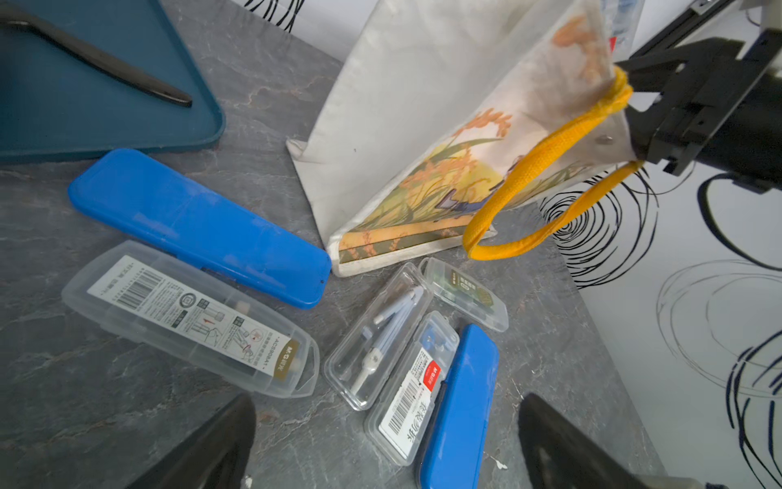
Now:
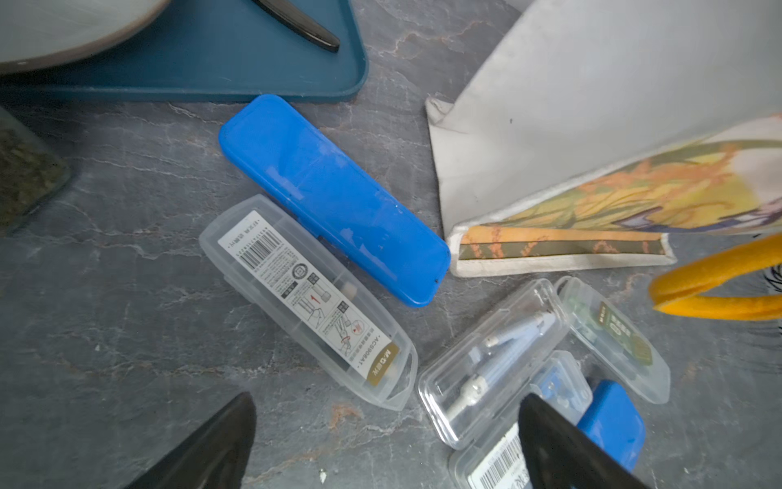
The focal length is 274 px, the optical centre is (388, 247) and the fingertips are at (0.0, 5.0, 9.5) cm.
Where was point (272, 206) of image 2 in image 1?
[146, 249]
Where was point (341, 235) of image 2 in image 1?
[225, 261]
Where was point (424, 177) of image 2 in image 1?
[297, 203]
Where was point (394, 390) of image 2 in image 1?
[301, 379]
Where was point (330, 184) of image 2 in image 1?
[206, 220]
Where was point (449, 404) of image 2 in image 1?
[354, 379]
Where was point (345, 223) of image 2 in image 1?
[227, 251]
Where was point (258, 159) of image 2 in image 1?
[121, 208]
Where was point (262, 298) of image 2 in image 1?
[150, 334]
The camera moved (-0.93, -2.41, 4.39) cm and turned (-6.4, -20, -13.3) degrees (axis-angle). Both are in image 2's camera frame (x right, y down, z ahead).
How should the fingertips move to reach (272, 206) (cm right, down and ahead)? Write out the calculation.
In image 1: (146, 249)
Lens distortion: small, but non-square pixels can throw off triangulation
Estimated depth ≈ 15.7 cm
Right of the camera ≈ -6.7 cm
Down from the camera ≈ -2.2 cm
Offset = (right, down, depth) - fingertips = (-6.7, -2.2, 15.7) - (0.0, 5.0, 9.5) = (-6.7, -7.2, 6.2) cm
If I closed now, would that point be between the fingertips? no
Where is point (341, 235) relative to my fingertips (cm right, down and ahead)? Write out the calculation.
In image 1: (225, 261)
Lens distortion: small, but non-square pixels can throw off triangulation
Estimated depth ≈ 16.7 cm
Right of the camera = (x - centre x) * depth / focal length = (341 - 388) * 16.7 / 274 = -2.9 cm
Down from the camera = (y - centre y) * depth / focal length = (235 - 247) * 16.7 / 274 = -0.7 cm
Offset = (right, down, depth) - fingertips = (-2.9, -0.7, 16.7) - (0.0, 5.0, 9.5) = (-2.9, -5.7, 7.2) cm
If I closed now, would that point be between the fingertips? no
